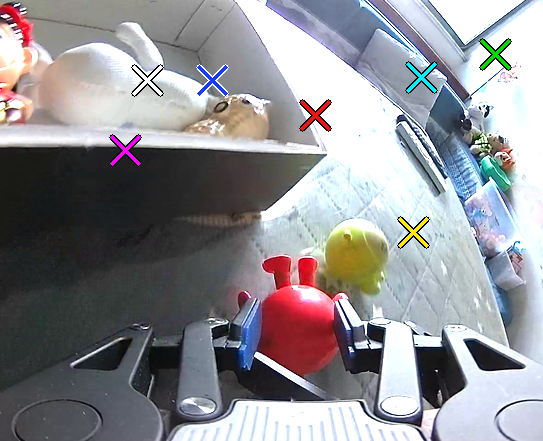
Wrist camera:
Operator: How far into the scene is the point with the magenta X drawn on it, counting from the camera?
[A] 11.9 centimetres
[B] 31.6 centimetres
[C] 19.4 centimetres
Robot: A
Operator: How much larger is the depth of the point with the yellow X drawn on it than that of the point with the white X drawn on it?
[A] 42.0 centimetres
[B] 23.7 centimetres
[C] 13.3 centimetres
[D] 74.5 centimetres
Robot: B
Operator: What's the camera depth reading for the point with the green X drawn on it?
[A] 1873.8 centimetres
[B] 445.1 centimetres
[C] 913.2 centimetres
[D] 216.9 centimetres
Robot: D
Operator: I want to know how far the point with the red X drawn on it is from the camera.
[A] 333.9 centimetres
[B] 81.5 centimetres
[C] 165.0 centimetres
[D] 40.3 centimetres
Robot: D
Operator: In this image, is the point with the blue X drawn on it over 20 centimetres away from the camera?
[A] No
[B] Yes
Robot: B
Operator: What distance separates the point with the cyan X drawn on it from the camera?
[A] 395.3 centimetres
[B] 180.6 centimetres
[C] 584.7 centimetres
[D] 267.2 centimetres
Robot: B
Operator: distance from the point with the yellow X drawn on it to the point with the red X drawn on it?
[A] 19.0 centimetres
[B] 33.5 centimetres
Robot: A
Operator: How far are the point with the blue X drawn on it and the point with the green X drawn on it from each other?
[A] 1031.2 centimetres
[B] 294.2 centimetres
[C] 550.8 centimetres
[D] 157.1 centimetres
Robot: B
